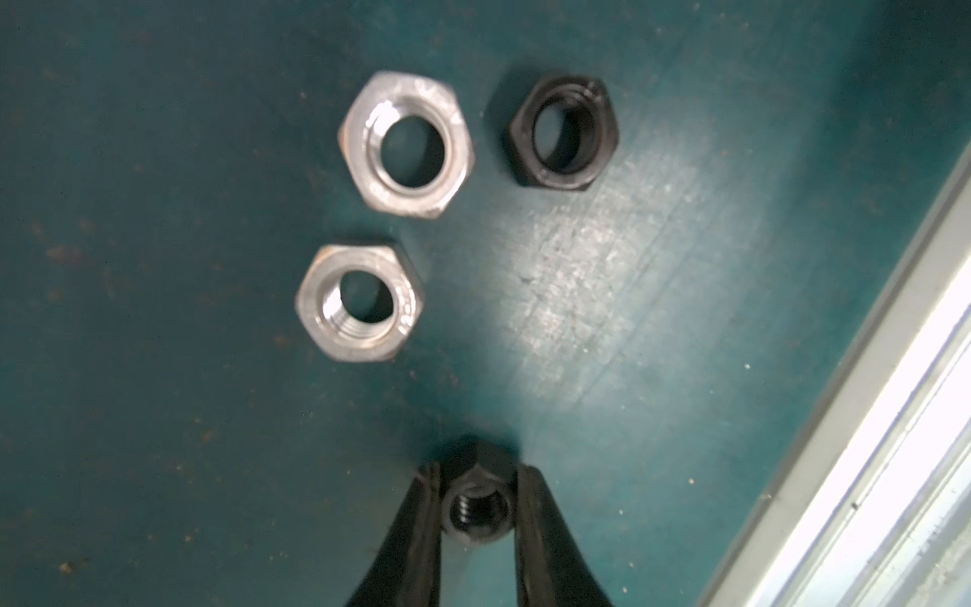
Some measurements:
**Sweeping the gripper from the image's left edge toward its right edge, which object does it meet first, the silver nut at 396,95 or the black nut at 578,93?**
The silver nut

**Seen from the camera, in which direction would pushing the black nut at 578,93 sideways never bring it nearer to the silver nut at 396,95: left or right?**
Right

